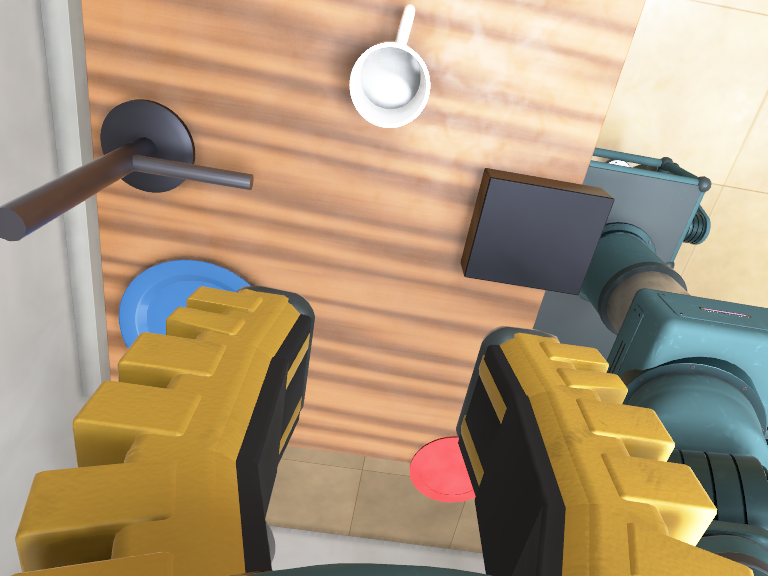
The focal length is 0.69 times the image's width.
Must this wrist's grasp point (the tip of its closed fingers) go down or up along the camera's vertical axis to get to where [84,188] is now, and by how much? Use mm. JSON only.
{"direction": "up", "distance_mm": 114}

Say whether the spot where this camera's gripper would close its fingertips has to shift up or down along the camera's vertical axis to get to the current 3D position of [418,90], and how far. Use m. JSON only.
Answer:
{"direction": "up", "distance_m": 0.246}

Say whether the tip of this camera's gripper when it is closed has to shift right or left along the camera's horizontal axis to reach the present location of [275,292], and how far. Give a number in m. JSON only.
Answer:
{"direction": "left", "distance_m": 0.024}

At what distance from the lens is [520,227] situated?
0.644 meters

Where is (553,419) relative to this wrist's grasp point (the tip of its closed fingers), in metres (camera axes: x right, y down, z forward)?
(0.028, -0.001, -0.024)

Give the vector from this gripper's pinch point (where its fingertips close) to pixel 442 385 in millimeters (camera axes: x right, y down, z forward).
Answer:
(87, 123, 692)

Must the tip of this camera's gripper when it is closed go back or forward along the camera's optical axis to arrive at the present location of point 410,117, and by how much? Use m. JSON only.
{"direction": "forward", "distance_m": 0.431}

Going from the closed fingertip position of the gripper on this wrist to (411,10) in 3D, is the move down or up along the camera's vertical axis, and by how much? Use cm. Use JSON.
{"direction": "up", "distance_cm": 29.0}

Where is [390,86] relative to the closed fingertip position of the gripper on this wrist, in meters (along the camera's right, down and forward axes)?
(0.006, -0.252, 0.495)

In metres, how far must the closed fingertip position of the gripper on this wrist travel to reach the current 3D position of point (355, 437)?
0.773

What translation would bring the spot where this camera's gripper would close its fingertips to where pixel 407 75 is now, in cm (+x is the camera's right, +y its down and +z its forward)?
(2.5, -26.2, 48.9)

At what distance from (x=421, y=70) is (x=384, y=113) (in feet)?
0.197

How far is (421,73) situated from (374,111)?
2.58 inches

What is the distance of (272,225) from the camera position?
2.284 ft

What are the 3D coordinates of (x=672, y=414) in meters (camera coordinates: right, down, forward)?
(0.319, 0.140, 0.594)

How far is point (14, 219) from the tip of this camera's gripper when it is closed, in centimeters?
41.5

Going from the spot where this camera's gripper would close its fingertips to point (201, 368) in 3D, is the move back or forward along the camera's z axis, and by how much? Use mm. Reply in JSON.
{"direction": "back", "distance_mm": 30}

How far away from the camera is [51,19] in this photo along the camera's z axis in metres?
1.377

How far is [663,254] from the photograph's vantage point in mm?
1193

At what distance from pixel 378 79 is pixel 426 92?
97 mm
